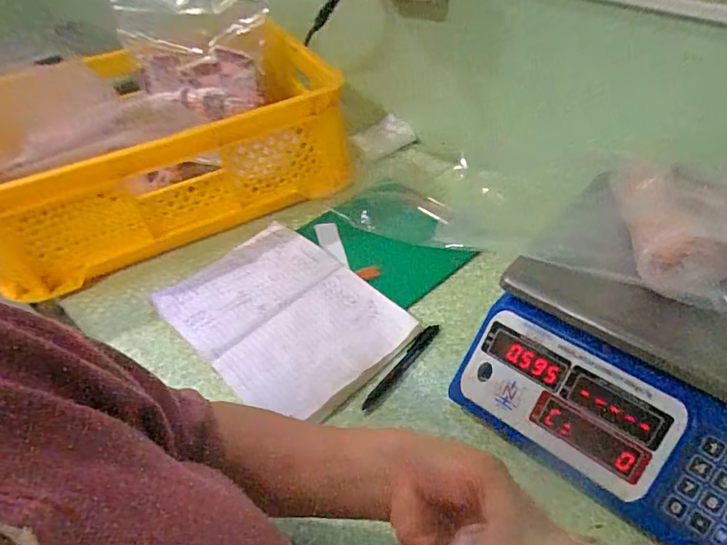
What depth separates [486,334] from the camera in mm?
456

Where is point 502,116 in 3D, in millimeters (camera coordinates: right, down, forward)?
(255, -283, 877)

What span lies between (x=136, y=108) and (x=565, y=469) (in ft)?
2.664

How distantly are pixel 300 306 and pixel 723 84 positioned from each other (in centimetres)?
57.0

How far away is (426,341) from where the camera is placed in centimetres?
54.1

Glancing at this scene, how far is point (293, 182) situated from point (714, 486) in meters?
0.612

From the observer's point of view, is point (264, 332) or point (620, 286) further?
point (264, 332)

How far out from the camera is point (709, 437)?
0.339 m

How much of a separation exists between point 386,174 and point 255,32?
0.294 m

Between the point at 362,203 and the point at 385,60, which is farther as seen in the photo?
the point at 385,60

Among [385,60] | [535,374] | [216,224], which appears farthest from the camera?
[385,60]

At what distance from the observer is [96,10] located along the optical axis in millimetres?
831

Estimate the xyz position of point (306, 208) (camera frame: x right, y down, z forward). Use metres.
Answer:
(-0.085, -0.096, 0.758)

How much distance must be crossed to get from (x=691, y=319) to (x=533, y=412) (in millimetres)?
151

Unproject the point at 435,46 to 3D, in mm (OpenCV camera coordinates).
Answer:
(115, -351, 771)

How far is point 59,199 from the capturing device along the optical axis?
0.627m

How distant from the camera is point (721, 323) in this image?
35.2 cm

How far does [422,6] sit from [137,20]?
0.463m

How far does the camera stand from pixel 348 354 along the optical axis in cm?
52.9

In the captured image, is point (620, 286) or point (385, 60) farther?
point (385, 60)

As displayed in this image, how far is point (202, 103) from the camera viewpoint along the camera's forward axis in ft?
2.705

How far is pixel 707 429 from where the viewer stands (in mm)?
340

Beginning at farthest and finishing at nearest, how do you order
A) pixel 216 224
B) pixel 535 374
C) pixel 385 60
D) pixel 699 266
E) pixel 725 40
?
pixel 385 60 > pixel 216 224 > pixel 725 40 > pixel 535 374 > pixel 699 266
